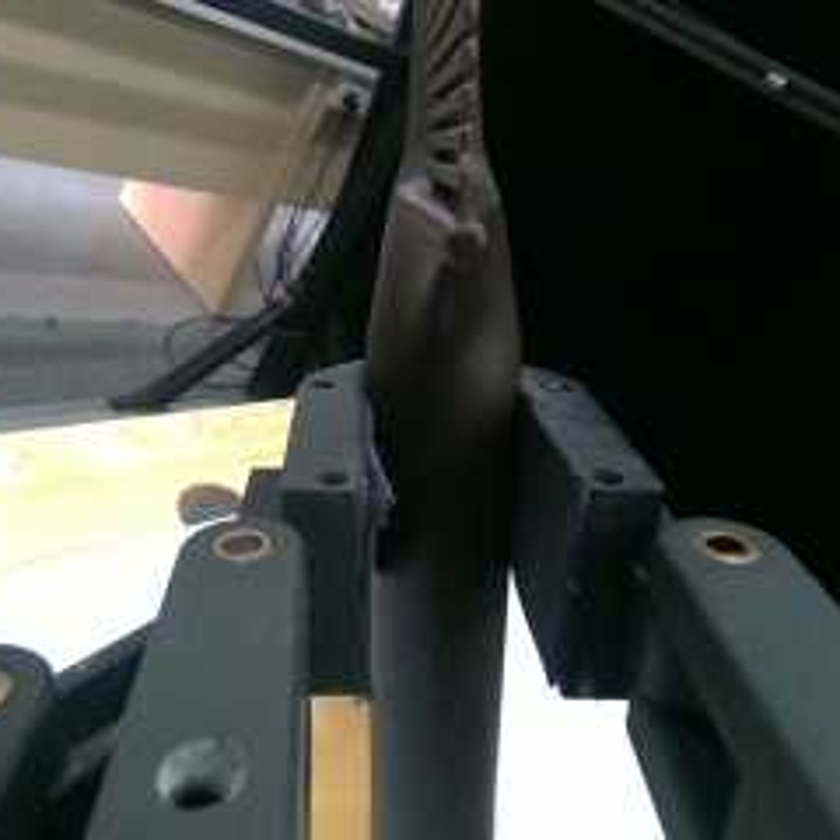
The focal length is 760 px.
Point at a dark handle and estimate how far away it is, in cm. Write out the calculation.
Pixel: (439, 596)
Edge pixels: (379, 420), (516, 420)
Size in the image = 516 - 379 = 137 px
True size: about 1.7 cm
Depth = focal length * true size / size in the image = 760 * 1.7 / 137 = 9.4 cm
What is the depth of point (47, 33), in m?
1.273
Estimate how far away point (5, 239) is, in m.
1.770
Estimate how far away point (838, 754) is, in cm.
4.9
